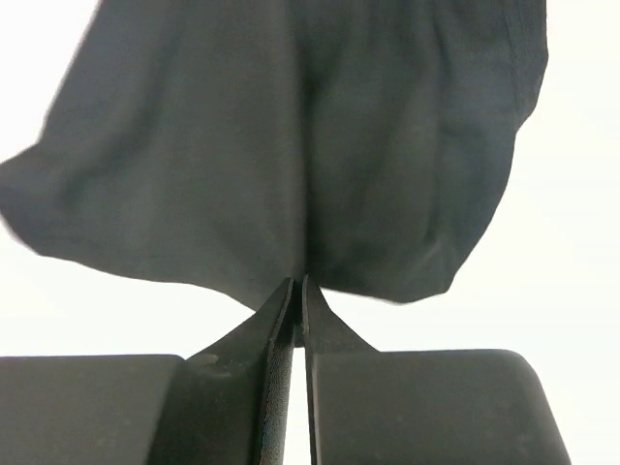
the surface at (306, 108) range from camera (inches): 6.6
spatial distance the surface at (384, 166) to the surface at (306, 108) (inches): 1.8
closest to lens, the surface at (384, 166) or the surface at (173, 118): surface at (384, 166)
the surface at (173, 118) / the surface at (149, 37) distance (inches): 1.9
